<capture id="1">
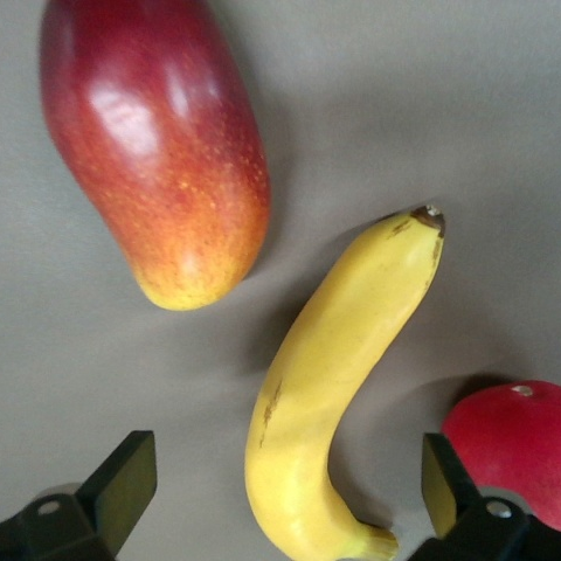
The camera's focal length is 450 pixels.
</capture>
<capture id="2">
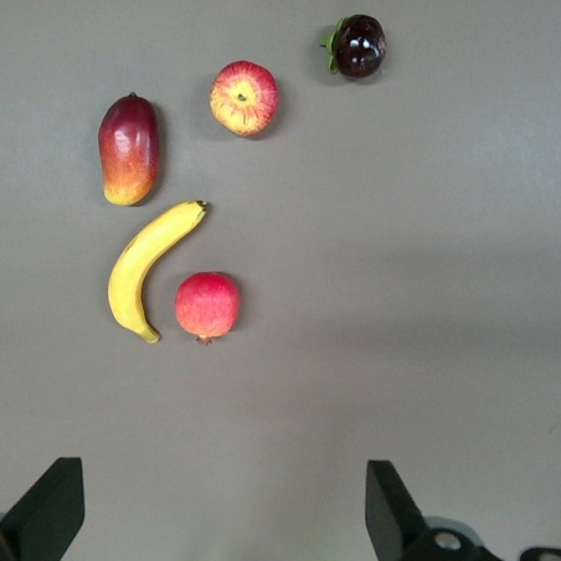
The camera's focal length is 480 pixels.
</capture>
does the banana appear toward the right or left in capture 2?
Left

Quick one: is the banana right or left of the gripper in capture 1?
Right

